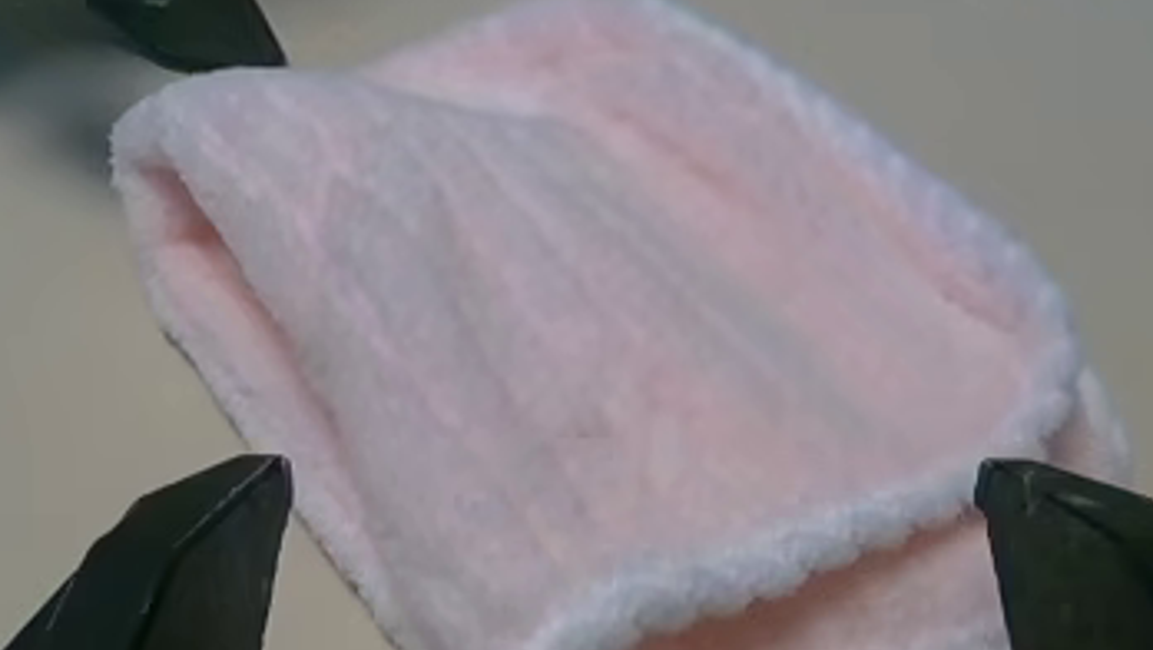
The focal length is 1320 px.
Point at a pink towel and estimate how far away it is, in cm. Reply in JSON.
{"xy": [631, 359], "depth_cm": 22.8}
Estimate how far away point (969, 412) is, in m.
0.230
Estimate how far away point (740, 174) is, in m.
0.270
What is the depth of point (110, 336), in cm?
28.8
